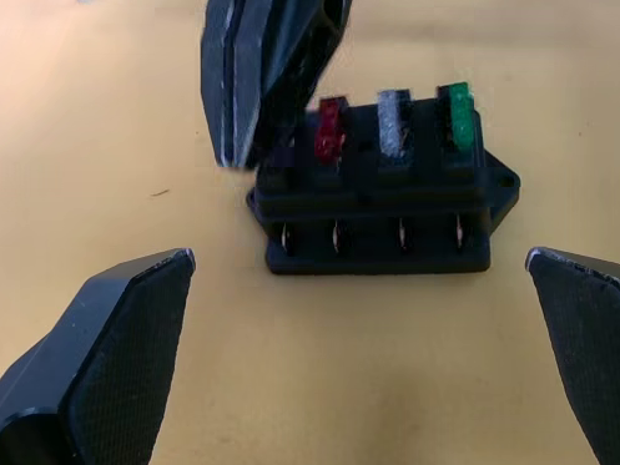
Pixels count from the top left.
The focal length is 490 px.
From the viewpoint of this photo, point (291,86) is 11.8 centimeters away.
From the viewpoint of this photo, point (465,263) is 13.3 centimeters away.
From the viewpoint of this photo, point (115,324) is 6.8 centimeters away.
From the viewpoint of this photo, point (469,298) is 13.3 centimeters away.
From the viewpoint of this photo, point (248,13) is 11.2 centimeters away.
